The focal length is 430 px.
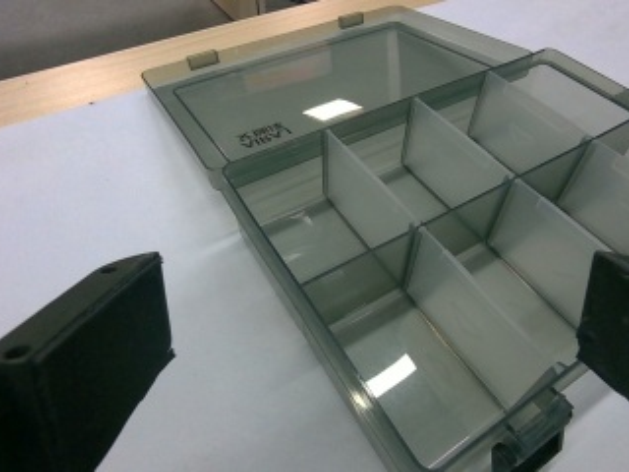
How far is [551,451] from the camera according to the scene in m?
0.12

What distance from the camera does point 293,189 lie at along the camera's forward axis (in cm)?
21.9

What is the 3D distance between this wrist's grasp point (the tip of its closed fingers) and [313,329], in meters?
0.03

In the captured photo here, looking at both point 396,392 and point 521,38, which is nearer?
point 396,392

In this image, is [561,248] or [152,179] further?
[152,179]

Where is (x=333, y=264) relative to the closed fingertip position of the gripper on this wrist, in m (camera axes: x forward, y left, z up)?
(0.079, 0.008, -0.005)

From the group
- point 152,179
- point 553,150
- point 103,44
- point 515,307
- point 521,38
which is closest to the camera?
point 515,307

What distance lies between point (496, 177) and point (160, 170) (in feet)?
0.56

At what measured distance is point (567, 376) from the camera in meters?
0.11

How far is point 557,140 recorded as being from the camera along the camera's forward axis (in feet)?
0.65

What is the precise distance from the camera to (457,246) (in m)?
0.18

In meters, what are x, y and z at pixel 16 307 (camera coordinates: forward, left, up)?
(0.183, 0.123, -0.030)

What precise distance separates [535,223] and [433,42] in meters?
0.21

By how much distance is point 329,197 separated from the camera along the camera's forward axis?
0.699ft

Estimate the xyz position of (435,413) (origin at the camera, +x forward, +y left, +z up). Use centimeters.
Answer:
(15.0, -4.3, -6.4)

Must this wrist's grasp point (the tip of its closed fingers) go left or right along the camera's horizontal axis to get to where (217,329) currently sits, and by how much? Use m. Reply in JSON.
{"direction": "left", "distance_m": 0.055}

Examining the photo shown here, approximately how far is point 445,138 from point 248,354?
0.13 m

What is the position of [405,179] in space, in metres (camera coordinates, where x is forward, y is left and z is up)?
(0.225, -0.049, 0.030)

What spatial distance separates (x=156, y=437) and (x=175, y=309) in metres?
0.05

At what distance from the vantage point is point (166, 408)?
0.16 metres

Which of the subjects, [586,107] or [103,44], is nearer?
[586,107]

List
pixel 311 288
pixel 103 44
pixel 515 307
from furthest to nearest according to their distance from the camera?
pixel 103 44 → pixel 515 307 → pixel 311 288

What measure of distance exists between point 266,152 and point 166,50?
0.777 feet

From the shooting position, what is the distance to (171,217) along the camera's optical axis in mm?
214

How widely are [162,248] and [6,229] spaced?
0.08 m

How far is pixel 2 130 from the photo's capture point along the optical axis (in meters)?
0.26

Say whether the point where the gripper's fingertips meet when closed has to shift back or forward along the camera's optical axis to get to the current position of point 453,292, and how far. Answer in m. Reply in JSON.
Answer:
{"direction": "forward", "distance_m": 0.035}
